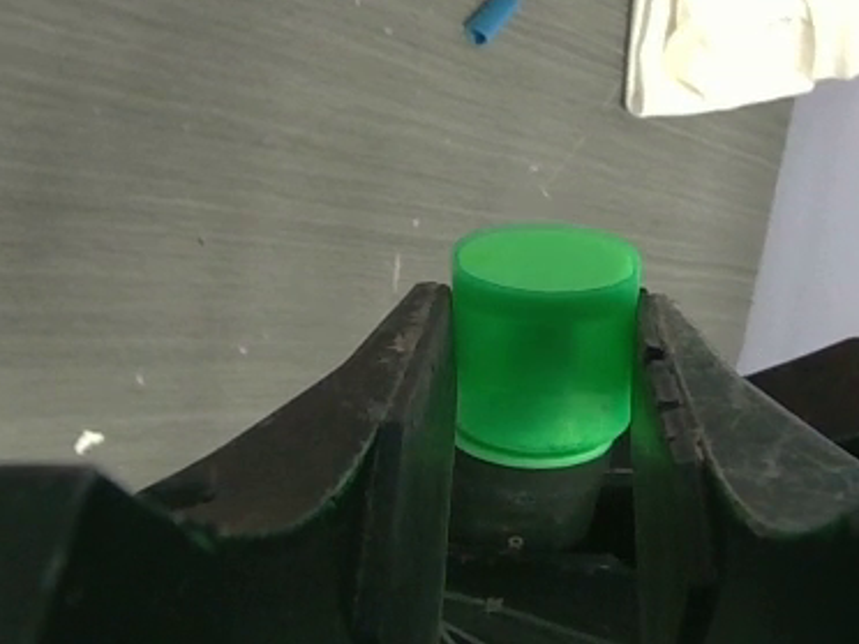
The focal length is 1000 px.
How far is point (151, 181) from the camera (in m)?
0.363
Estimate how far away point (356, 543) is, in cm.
7.0
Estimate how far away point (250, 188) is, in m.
0.398
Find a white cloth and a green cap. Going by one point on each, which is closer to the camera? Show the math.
White cloth: pixel (753, 17), depth ≈ 65.2 cm
Green cap: pixel (543, 273), depth ≈ 13.2 cm
Depths: 13.2 < 65.2
Answer: green cap
